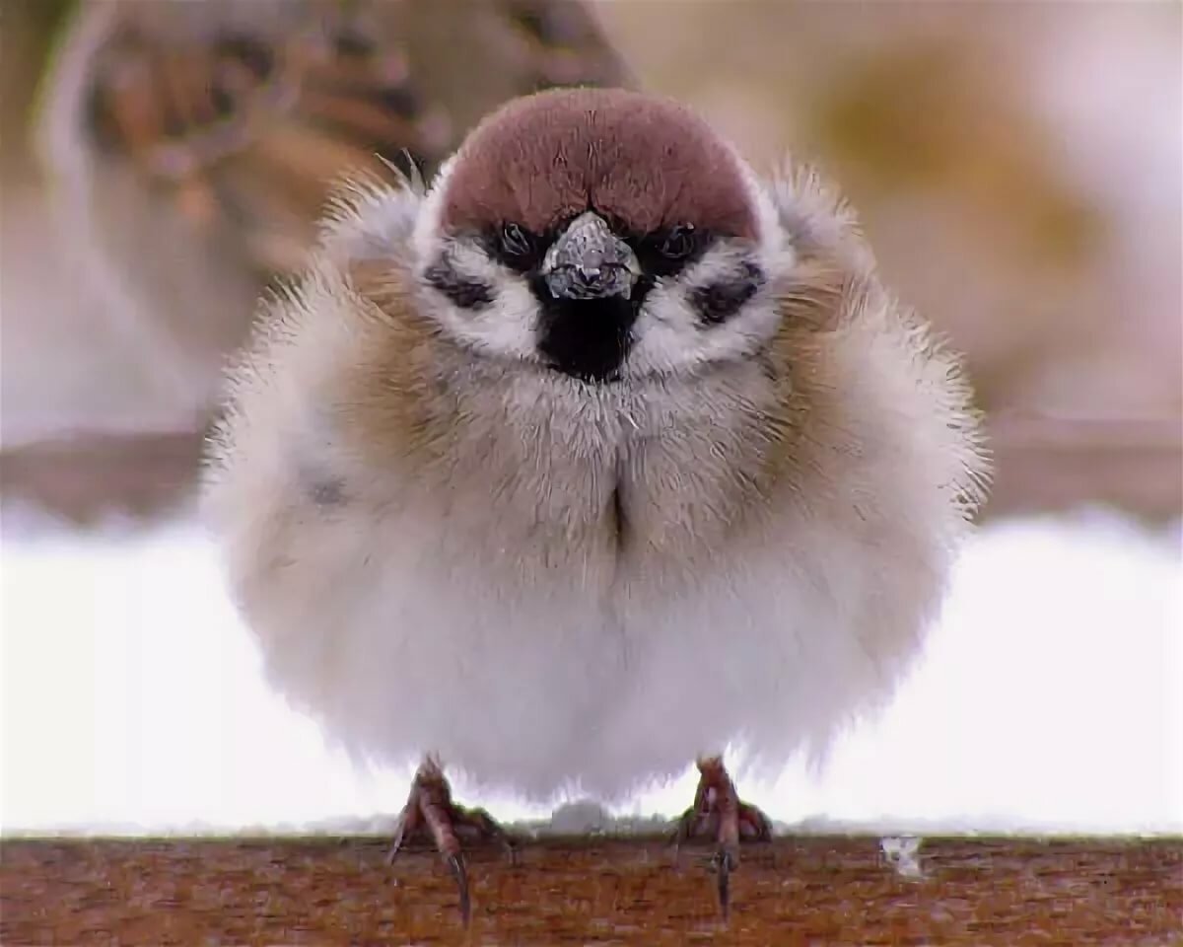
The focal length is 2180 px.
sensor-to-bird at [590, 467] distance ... 19.1cm.
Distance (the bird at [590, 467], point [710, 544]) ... 1.3cm.
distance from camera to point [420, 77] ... 23.5cm.
